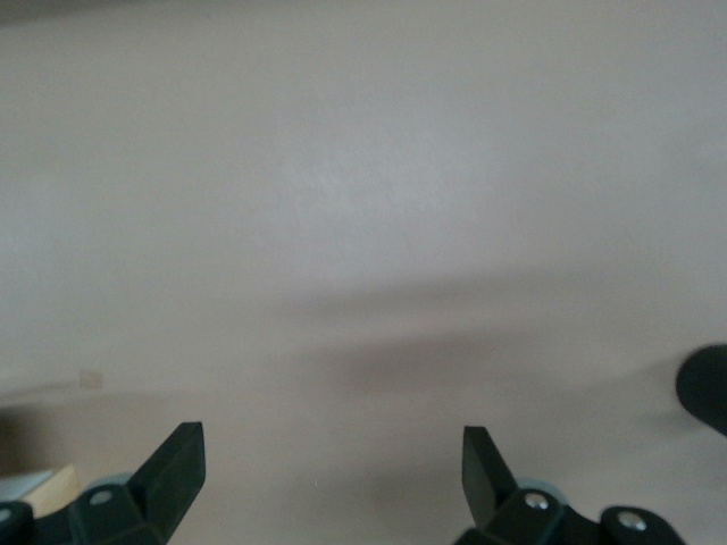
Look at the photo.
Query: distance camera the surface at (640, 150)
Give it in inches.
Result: ~18.6 inches
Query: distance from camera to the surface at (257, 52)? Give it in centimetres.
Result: ~48.4 centimetres
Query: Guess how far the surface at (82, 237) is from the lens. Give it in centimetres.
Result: ~51.5 centimetres
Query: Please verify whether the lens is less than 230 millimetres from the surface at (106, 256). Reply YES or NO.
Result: NO
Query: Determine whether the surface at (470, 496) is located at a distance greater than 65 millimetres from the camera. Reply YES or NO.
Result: YES
